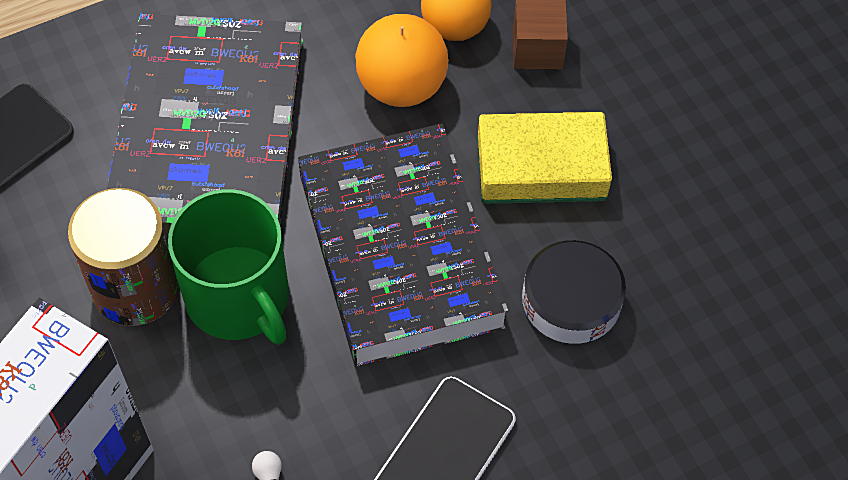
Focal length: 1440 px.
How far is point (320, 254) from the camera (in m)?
1.250
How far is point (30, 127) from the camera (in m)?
1.300
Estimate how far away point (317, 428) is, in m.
1.172
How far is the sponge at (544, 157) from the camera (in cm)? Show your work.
Actual size ≈ 11.3 cm
Edges: (479, 159), (608, 156)
Size in the image = √((608 − 479)² + (159 − 156)²) = 129 px
Depth = focal length × actual size / size in the image = 1440 × 11.3 / 129 = 126.1 cm
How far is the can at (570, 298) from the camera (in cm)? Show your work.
Actual size ≈ 8.8 cm
Edges: (558, 341), (587, 242)
Size in the image = √((587 − 558)² + (341 − 242)²) = 103 px
Depth = focal length × actual size / size in the image = 1440 × 8.8 / 103 = 123.0 cm
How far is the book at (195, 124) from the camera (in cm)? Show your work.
Actual size ≈ 15.4 cm
Edges: (120, 115), (290, 136)
Size in the image = √((290 − 120)² + (136 − 115)²) = 171 px
Depth = focal length × actual size / size in the image = 1440 × 15.4 / 171 = 129.7 cm
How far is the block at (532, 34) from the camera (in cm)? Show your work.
Actual size ≈ 4.8 cm
Edges: (513, 34), (566, 34)
Size in the image = 566 − 513 = 53 px
Depth = focal length × actual size / size in the image = 1440 × 4.8 / 53 = 130.4 cm
